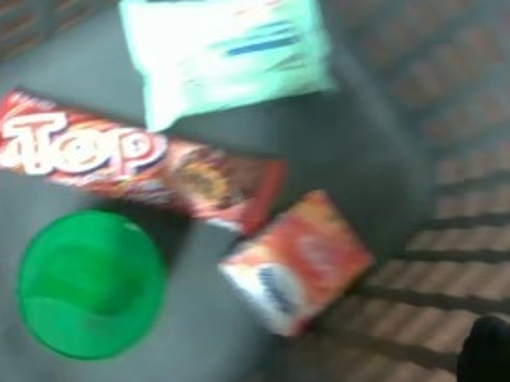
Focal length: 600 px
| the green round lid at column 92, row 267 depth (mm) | 266 |
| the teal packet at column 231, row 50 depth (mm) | 379 |
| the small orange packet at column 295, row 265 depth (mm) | 339 |
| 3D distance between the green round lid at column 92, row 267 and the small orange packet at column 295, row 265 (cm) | 12.9 |
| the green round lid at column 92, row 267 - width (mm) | 63 |
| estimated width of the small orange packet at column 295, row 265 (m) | 0.075 |
